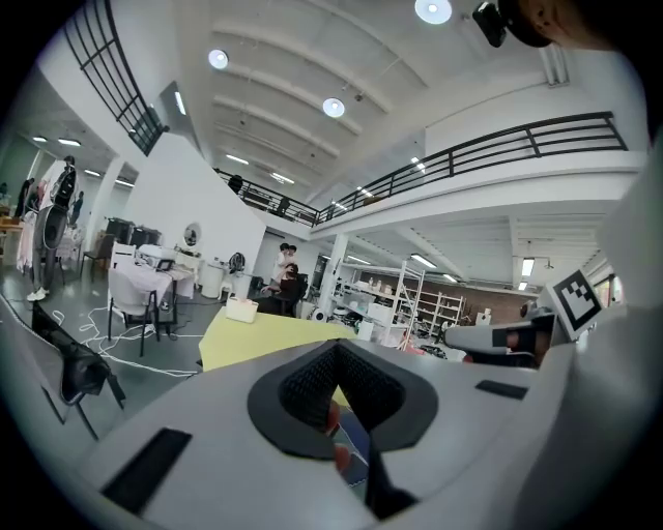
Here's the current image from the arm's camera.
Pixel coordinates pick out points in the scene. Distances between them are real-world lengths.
**Question:** What's the distance between the point at [303, 179] and the point at [324, 118]?
**Answer:** 13.4 feet

**Question:** What's the distance between the point at [432, 300] and the point at [268, 321]?
**Answer:** 23.6 feet

**Question:** What's the distance between the point at [332, 208] and the point at [307, 159]?
**Answer:** 10.7 feet

**Question:** How far off is the point at [303, 179] from whoever took this picture?
**Answer:** 26.9 feet

